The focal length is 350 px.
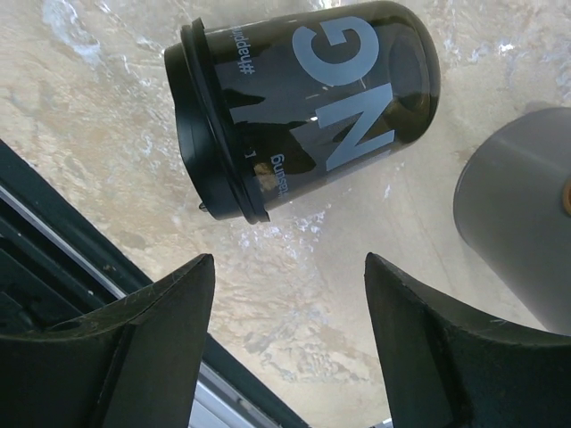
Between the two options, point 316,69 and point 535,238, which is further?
point 535,238

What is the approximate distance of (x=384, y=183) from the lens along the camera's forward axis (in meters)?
0.223

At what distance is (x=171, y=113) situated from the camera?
0.202 metres

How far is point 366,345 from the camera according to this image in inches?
11.32

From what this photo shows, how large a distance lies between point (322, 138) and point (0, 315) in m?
0.265

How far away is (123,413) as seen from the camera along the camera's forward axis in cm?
7.2

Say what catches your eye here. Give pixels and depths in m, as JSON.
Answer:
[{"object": "black coffee cup", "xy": [303, 107], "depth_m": 0.126}]

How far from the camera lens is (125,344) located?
70 millimetres

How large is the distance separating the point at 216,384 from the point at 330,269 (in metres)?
0.162

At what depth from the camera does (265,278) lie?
255mm

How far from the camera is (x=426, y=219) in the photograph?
235mm

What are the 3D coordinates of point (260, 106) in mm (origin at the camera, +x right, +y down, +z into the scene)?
(-11, -39, 123)

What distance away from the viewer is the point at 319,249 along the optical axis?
24.5 cm

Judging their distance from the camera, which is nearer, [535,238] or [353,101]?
[353,101]

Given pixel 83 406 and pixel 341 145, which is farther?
pixel 341 145

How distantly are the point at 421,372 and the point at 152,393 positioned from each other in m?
0.065

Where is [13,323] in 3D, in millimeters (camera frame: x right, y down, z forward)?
(-201, 75, 251)

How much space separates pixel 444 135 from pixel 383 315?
5.34 inches
